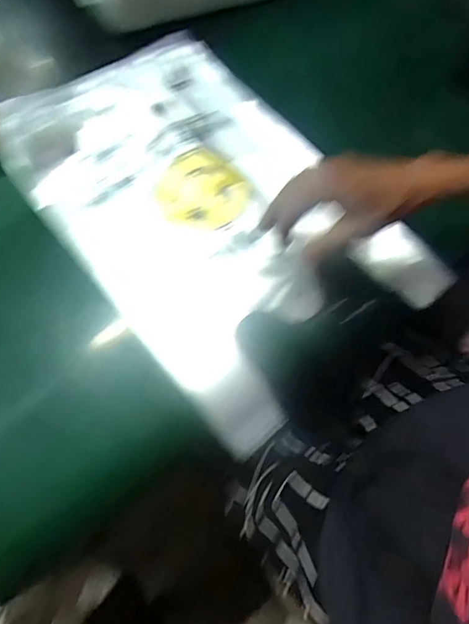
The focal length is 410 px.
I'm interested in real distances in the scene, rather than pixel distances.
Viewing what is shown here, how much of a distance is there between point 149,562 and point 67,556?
0.537 metres

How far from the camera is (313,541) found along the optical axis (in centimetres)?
44.8

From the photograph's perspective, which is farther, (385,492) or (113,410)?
(113,410)

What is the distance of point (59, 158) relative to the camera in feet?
1.641

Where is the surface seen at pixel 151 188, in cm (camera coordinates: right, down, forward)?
(-10.1, -15.1, 50.3)

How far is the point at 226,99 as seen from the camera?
1.782 feet

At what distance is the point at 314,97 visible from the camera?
773mm

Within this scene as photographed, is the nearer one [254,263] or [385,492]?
[385,492]

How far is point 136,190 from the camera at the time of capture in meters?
0.503

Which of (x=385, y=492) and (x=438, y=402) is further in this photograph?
(x=438, y=402)

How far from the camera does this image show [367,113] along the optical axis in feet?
2.495

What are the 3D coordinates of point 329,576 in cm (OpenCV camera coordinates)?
(9.7, 26.7, 43.1)

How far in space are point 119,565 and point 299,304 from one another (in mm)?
774

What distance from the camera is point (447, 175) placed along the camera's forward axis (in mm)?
342

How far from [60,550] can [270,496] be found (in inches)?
9.50

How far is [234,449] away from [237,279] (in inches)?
7.14

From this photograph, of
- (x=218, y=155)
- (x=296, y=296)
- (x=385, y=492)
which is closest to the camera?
(x=385, y=492)

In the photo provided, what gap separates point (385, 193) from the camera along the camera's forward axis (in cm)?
37.2

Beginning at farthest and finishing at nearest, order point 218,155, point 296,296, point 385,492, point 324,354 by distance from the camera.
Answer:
point 324,354 → point 218,155 → point 296,296 → point 385,492

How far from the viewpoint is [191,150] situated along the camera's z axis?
1.662 feet

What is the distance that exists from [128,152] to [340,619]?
561 mm

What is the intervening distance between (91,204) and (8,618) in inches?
16.20

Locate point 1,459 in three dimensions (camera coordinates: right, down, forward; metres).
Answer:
(-0.274, 0.173, 0.503)
